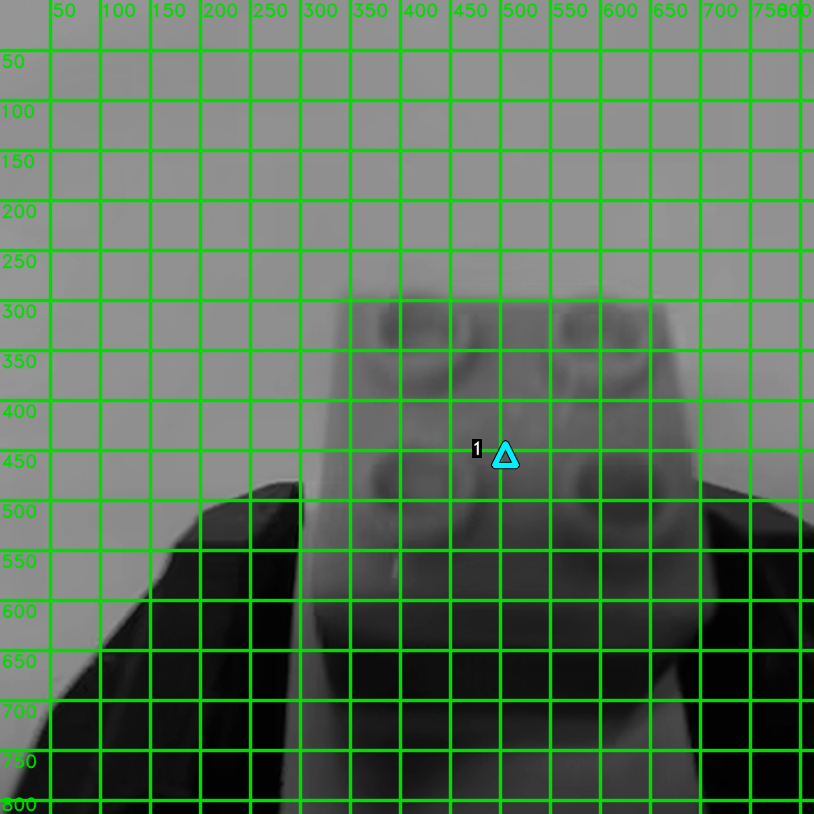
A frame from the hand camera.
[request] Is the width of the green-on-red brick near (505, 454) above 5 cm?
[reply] no
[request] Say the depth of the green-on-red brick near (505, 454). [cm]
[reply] 7.9
